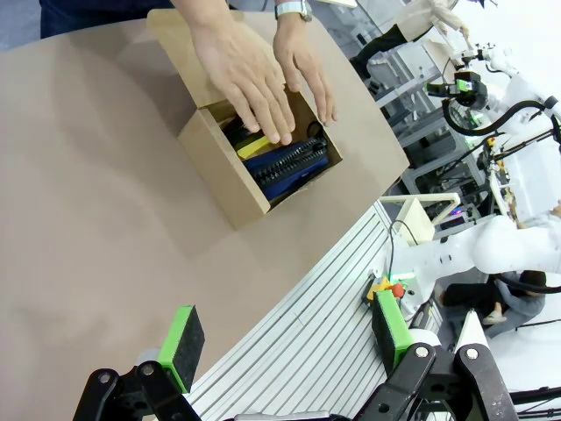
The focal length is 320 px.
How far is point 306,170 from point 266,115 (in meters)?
0.146

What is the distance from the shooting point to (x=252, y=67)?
37.5 centimetres

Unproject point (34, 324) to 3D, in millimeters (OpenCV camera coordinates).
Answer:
(-297, 132, 287)

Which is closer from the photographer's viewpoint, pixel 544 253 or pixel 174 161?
pixel 174 161

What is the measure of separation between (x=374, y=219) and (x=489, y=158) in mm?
2001

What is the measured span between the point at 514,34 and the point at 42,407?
168.13 inches

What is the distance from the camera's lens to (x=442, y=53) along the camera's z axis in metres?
2.143

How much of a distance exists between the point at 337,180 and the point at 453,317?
233.7 centimetres

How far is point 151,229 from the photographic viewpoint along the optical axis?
0.424 m

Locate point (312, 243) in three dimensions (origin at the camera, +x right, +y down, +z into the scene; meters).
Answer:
(0.061, 0.055, 0.608)

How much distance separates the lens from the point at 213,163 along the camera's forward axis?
46.6cm

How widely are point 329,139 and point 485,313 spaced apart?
2374 mm

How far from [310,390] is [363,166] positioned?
564mm

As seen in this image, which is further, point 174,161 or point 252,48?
point 174,161

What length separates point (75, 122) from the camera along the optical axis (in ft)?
1.275

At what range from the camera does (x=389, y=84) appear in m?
3.199

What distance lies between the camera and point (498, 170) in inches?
88.21

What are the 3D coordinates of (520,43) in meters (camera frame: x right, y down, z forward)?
(2.669, -1.911, 2.446)

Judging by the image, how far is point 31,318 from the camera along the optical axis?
286 millimetres

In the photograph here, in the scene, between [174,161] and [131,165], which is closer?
[131,165]

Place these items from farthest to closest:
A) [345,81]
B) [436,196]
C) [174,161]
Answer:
[436,196], [345,81], [174,161]

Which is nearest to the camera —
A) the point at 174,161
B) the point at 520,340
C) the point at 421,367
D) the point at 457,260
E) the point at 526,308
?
the point at 421,367

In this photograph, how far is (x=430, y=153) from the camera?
253.1 cm
